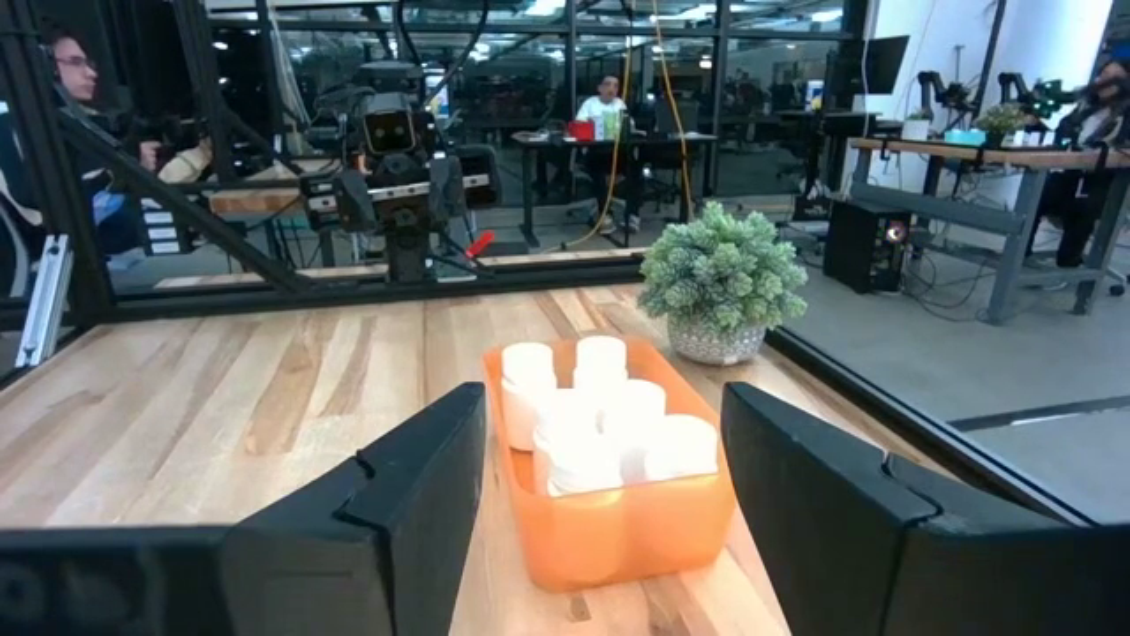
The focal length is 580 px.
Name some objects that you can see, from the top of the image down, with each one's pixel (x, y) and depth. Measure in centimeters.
black computer monitor: [874, 66], 367.7 cm
black computer monitor: [687, 110], 419.8 cm
green potted plant: [1001, 121], 291.3 cm
green potted plant: [917, 124], 333.9 cm
black desk: [532, 145], 381.6 cm
wooden workbench: [1039, 158], 242.1 cm
black computer tower: [866, 244], 339.1 cm
green potted plant: [719, 281], 49.4 cm
white bottle: [632, 416], 33.7 cm
wooden workbench: [216, 419], 47.2 cm
white bottle: [684, 446], 30.8 cm
white bottle: [578, 465], 30.3 cm
orange plastic bin: [641, 530], 29.1 cm

